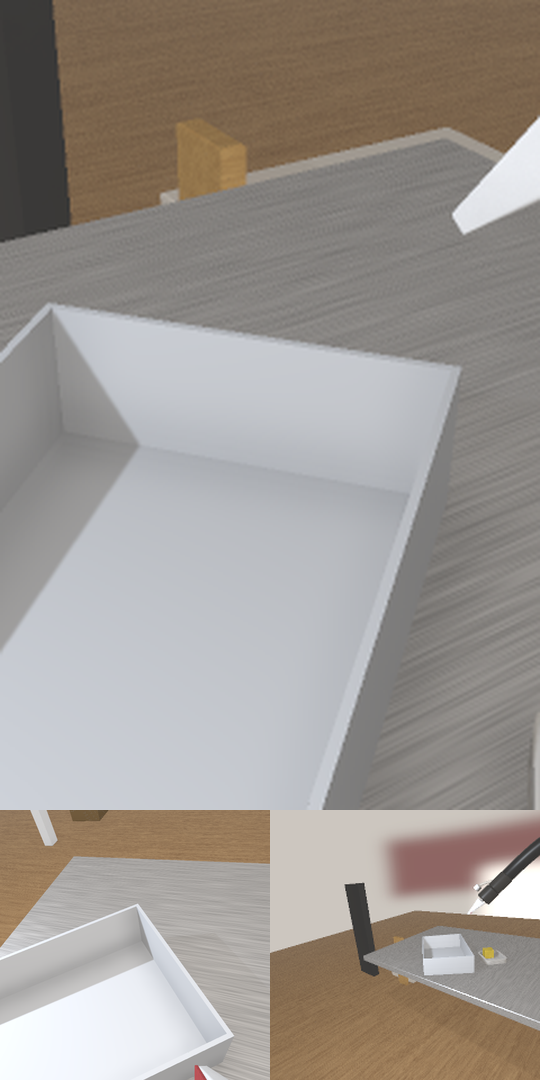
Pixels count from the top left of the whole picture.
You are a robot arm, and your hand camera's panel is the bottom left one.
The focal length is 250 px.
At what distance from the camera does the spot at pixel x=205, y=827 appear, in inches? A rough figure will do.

96 in

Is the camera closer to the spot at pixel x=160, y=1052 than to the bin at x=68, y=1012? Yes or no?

Yes

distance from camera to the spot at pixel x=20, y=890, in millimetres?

2174 mm

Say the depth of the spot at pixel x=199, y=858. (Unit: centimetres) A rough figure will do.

212 cm

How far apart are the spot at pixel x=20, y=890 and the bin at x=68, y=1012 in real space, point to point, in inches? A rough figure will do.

84 in

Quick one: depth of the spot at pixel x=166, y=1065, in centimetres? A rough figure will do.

22 cm

